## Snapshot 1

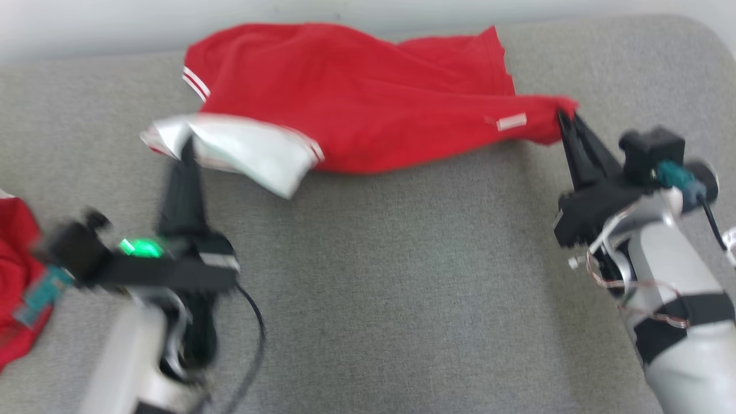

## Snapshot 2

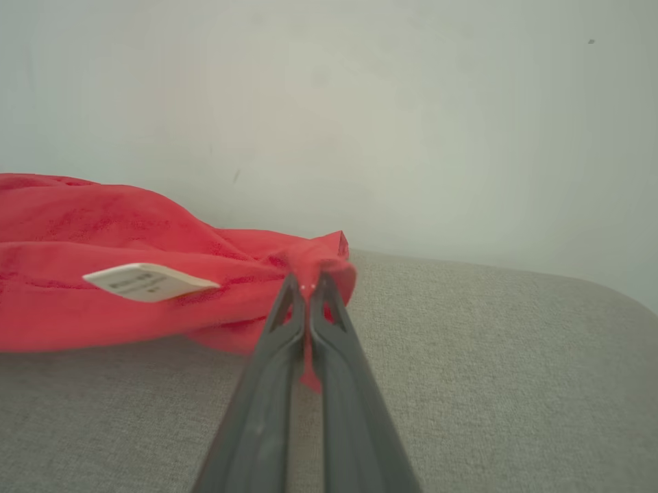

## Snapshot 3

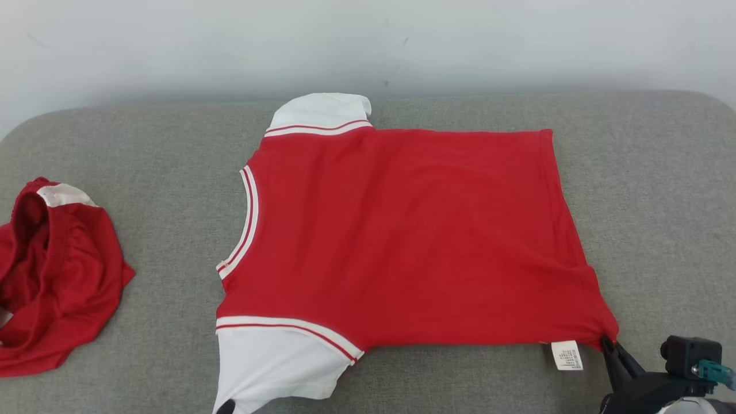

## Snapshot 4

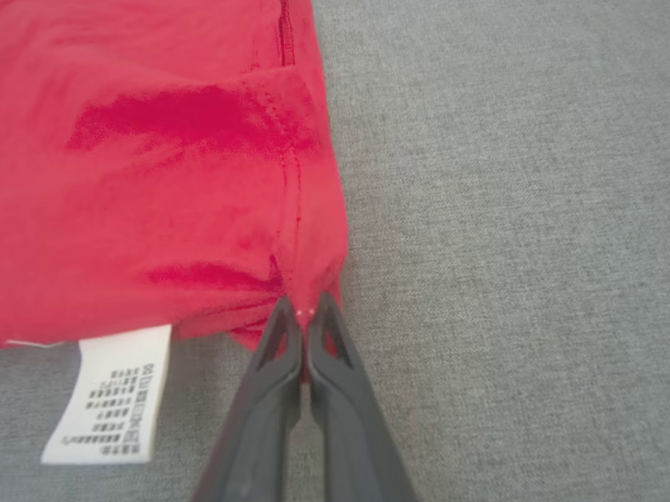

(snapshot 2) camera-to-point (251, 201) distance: 505 mm
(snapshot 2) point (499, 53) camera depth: 379 mm
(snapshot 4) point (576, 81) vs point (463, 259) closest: point (463, 259)
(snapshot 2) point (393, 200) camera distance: 476 mm
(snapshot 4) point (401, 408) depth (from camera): 122 mm
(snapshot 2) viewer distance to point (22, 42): 429 mm
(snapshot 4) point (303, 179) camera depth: 153 mm
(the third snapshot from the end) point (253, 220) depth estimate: 520 mm
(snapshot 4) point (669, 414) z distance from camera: 117 mm
